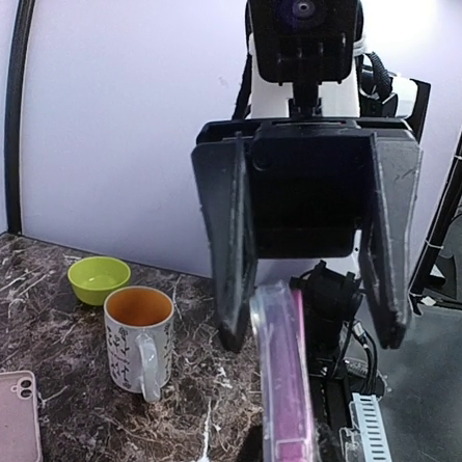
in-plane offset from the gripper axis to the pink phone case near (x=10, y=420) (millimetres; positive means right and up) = -328, -223
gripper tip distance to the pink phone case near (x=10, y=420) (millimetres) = 418
